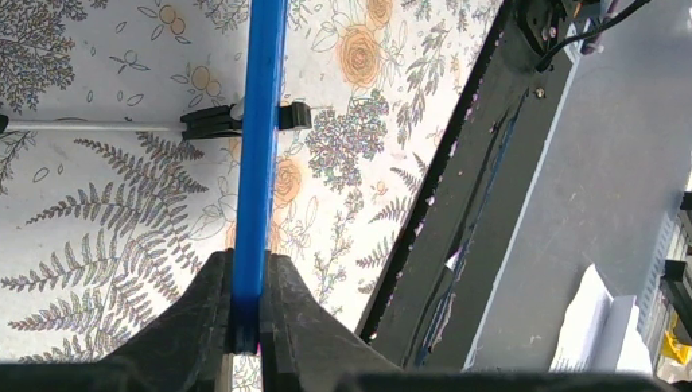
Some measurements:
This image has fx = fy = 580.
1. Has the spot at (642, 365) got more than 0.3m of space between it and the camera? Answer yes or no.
yes
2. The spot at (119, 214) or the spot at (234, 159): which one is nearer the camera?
The spot at (119, 214) is the nearer one.
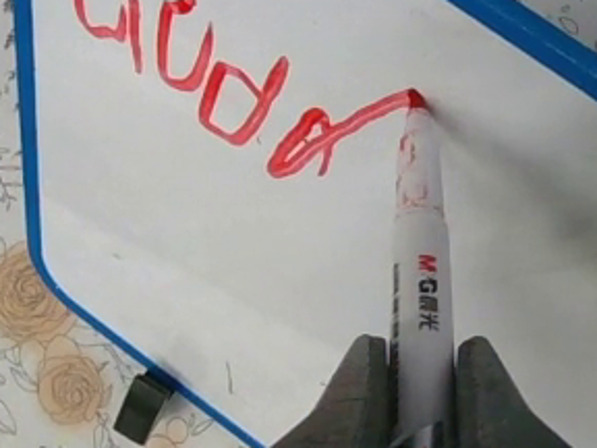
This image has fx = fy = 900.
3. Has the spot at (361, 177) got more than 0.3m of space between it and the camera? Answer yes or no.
no
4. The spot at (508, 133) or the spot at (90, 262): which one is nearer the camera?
The spot at (508, 133) is the nearer one.
